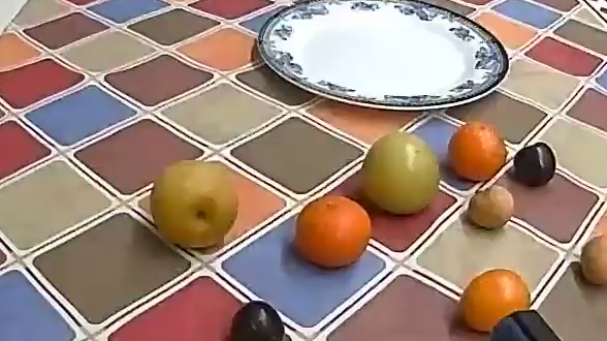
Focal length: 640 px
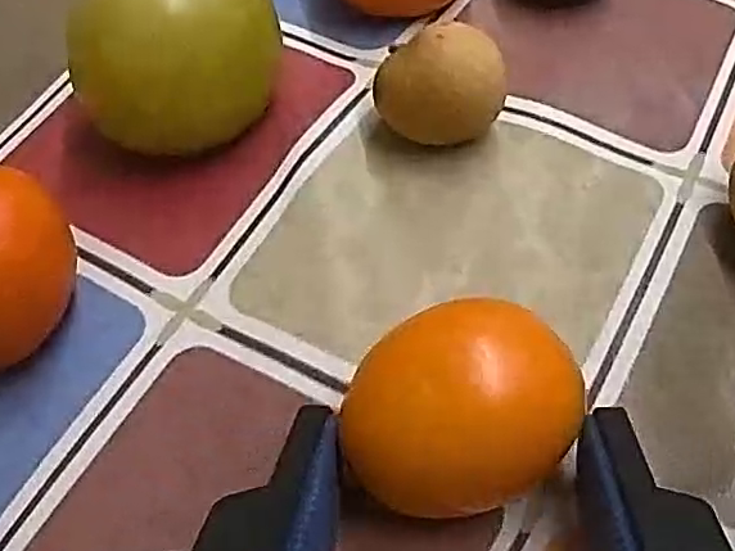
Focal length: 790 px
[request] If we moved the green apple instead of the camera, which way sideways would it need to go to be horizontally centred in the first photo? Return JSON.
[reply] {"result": "right"}
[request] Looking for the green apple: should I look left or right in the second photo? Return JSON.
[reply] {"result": "left"}
